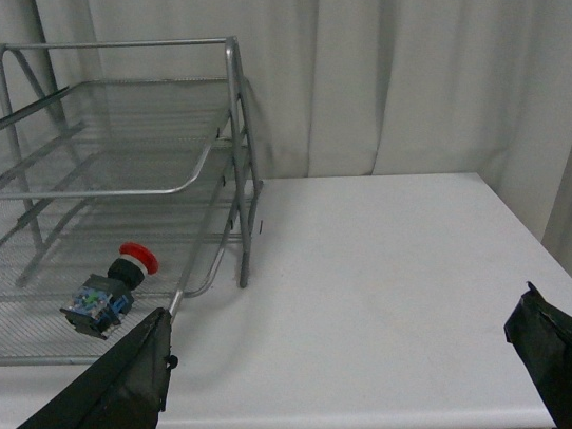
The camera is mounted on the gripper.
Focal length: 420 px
In this image, the depth of the spot at (x=34, y=38) is roughly 24.3 in.
The spot at (x=350, y=397) is at a depth of 15.0 in.
The camera sees the spot at (x=254, y=7) at a depth of 23.6 in.
The range from the camera to the spot at (x=88, y=125) is 25.3 in.
Along the camera's viewing axis, the spot at (x=288, y=113) is 26.8 in out.
The distance between the lens and the spot at (x=523, y=201) is 27.9 in.
The 3D distance between the spot at (x=34, y=38) and the spot at (x=523, y=201) comes to 32.1 in.
